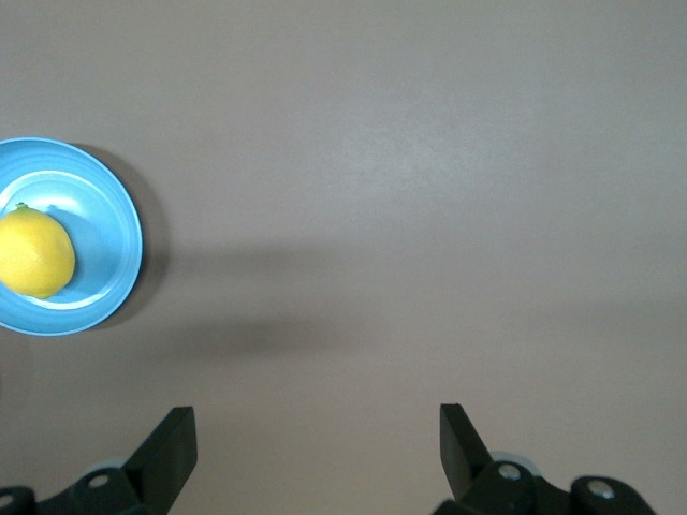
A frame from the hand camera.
1. Tell me how far it is between the yellow lemon at (35, 252) and the point at (262, 212). Measure in centimeters. Leave out the unit.
21.0
2. i need the depth for the blue plate at (108, 247)
Measure in centimeters. Leave out the unit.
42.7
3. depth of the yellow lemon at (35, 252)
Measure in centimeters. Leave out the unit.
37.7
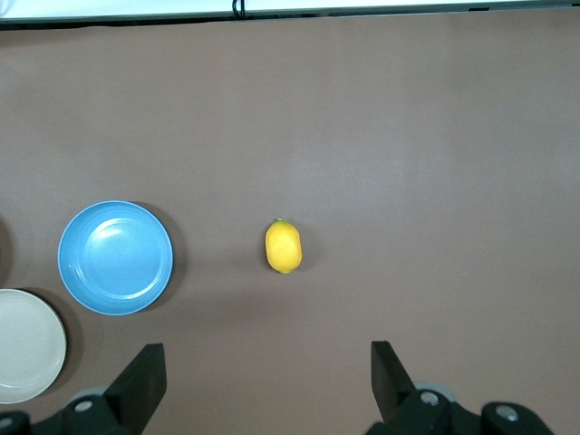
4. Tell me how far it is between the blue plate at (114, 258) and the lemon at (283, 246). Measure in centimeters. Leave out the unit.
30.3
5. i need the depth for the lemon at (283, 246)
Measure in centimeters. Leave out the unit.
56.3
6. depth of the blue plate at (114, 258)
Measure in centimeters. Leave out the unit.
61.4
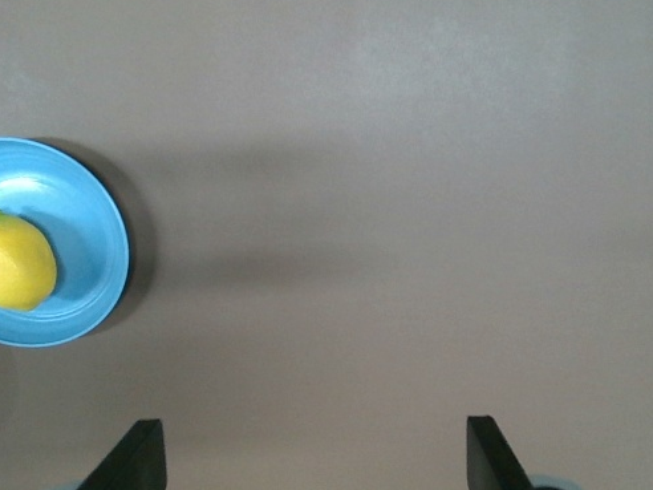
7. Tell me how far it is between the point at (145, 465) and the lemon at (11, 262). Measure in centimeters. Leave out the unit.
38.0
8. i need the depth for the lemon at (11, 262)
Measure in centimeters. Leave out the unit.
44.5
9. depth of the point at (67, 85)
Measure in centimeters. Leave out the unit.
46.8
